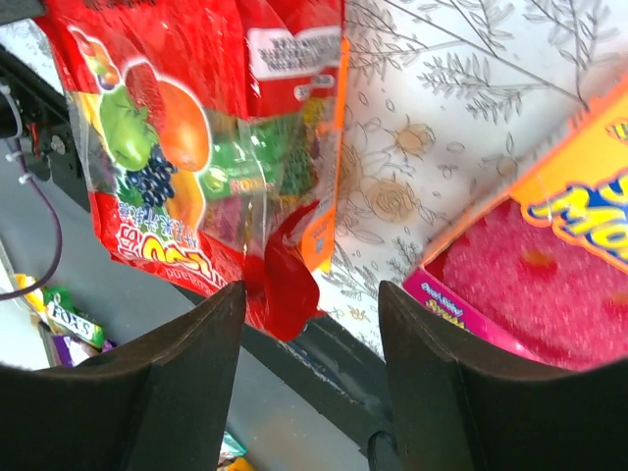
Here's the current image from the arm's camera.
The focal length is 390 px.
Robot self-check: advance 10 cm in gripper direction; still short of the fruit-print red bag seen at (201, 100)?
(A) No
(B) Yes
(A)
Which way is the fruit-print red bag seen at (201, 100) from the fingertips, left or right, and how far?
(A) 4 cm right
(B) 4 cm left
(B)
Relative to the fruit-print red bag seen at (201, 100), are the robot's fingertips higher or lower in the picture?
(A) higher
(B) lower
(B)
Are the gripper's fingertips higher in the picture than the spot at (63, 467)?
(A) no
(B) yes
(B)
